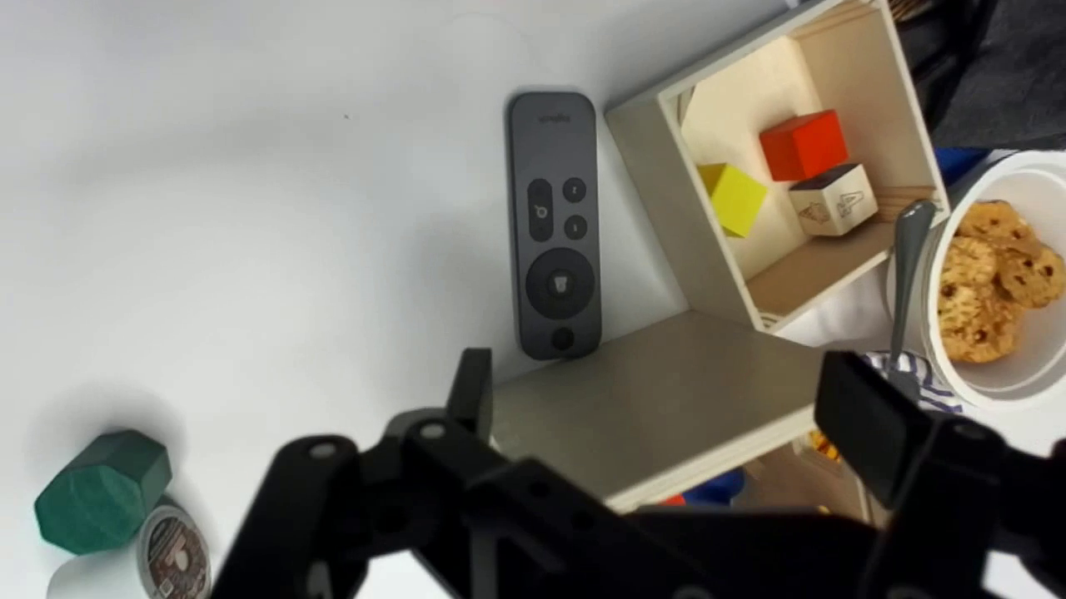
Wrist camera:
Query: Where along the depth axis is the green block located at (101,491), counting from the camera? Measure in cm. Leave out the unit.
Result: 24.9
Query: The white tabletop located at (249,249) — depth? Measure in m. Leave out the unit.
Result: 0.287
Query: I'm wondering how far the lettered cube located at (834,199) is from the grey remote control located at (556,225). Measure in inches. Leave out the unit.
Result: 6.2
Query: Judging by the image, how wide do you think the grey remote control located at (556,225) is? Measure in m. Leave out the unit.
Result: 0.048
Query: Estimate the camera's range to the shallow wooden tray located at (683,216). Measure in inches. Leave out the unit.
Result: 12.1
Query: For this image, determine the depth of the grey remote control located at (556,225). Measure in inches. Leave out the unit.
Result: 12.6
